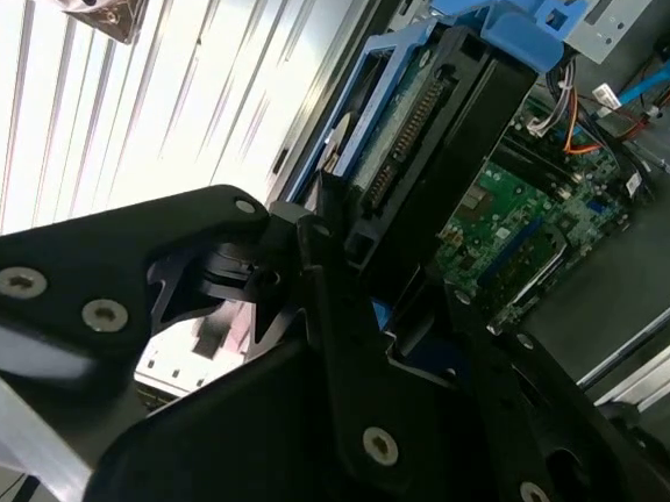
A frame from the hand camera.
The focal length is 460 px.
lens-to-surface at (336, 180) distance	158 mm
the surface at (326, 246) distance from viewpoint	109 mm
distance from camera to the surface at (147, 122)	501 mm
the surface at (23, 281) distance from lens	66 mm
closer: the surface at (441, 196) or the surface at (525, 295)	The surface at (441, 196)
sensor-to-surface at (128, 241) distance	82 mm
